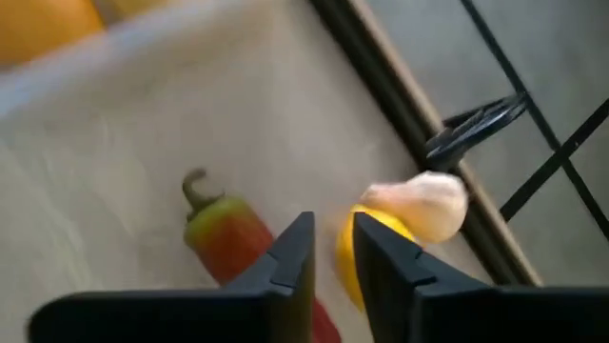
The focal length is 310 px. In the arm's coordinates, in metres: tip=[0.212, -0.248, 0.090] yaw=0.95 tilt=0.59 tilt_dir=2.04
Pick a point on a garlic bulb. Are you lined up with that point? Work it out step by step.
Garlic bulb: at (420, 204)
Spot straight below the gripper: (282, 222)
Offset right in the image ~ 0.082 m
Offset up in the image ~ 0.012 m
Image right, in the arm's axes = (cos(yaw), sin(yaw)) = (cos(0.95), sin(0.95)) = (0.582, 0.813)
Image up, in the arm's axes = (-sin(yaw), cos(yaw)) = (-0.813, 0.582)
Move = offset right * image right + offset up * image up = 0.082 * (0.582, 0.813) + 0.012 * (-0.813, 0.582) = (0.038, 0.074) m
New position = tip + move = (0.212, -0.248) + (0.038, 0.074) = (0.250, -0.174) m
Length of the move = sqrt(0.038**2 + 0.074**2) = 0.083 m
Lined up (within 0.02 m)? 0.083 >= 0.02, so no
